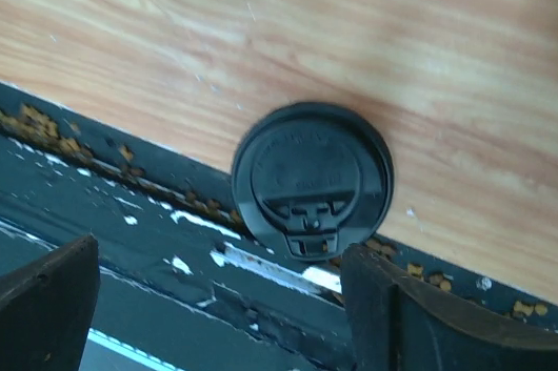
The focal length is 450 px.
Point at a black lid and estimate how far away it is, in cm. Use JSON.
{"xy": [311, 165], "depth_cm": 23.8}
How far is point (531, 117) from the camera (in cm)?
21.8
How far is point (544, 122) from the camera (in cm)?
21.7
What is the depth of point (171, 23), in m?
0.25
